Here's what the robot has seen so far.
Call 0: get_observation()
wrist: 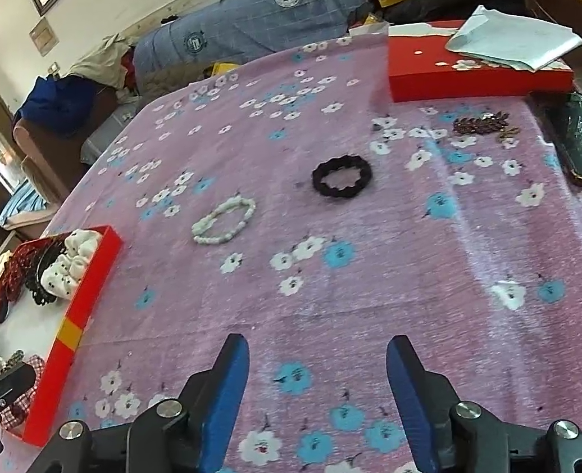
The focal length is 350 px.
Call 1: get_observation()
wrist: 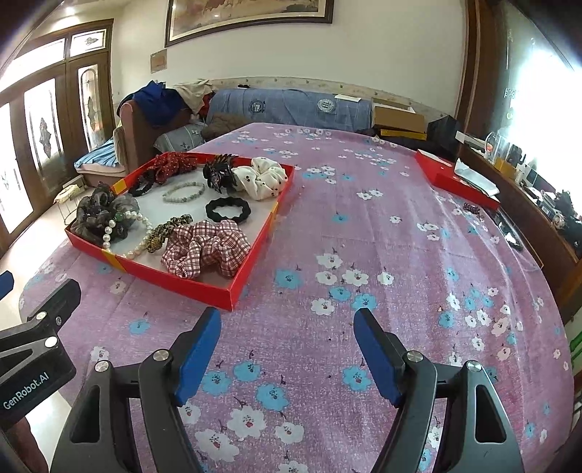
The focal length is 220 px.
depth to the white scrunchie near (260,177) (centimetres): 30.9
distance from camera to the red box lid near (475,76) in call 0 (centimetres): 32.1
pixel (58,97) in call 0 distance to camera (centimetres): 146.0
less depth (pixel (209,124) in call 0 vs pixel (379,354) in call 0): pixel (379,354) in call 0
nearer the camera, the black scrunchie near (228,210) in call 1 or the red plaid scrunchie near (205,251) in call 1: red plaid scrunchie
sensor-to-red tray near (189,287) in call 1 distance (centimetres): 16.8
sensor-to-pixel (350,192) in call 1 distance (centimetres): 36.2
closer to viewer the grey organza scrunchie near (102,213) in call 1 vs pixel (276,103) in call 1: grey organza scrunchie near (102,213) in call 1
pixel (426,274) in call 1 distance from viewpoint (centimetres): 22.8
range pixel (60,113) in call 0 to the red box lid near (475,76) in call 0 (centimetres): 195.0
